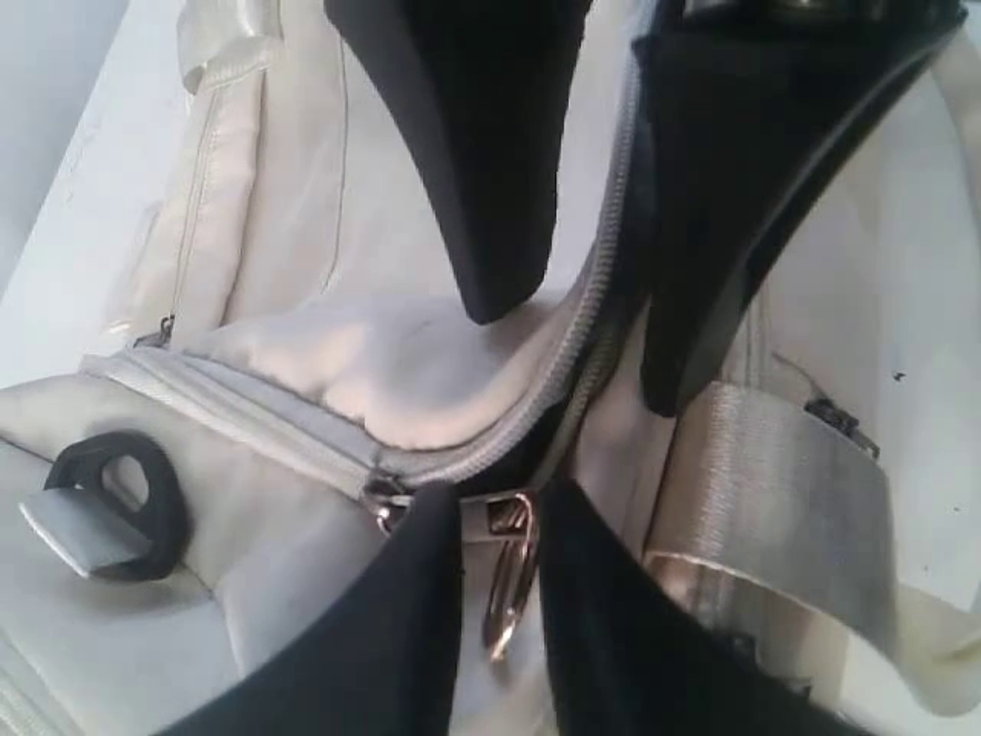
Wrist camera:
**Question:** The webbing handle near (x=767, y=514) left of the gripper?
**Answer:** No.

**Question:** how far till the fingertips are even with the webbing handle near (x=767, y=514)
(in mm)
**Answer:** 20 millimetres.

